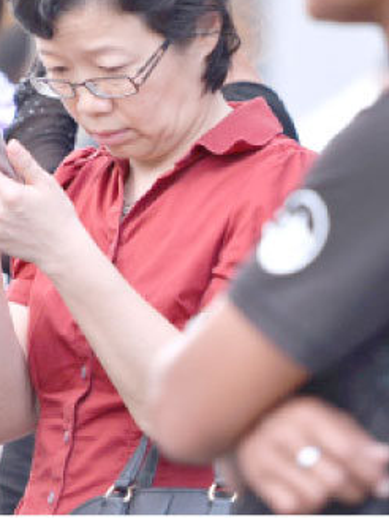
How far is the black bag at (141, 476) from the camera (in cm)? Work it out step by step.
Edges: (71, 511), (233, 511)
Actual span: about 16.0 cm
Span in pixels = 233 - 71 = 162 px
Focal length: about 6730 px
Depth = focal length * actual span / span in pixels = 6730 * 16.0 / 162 = 664.7 cm
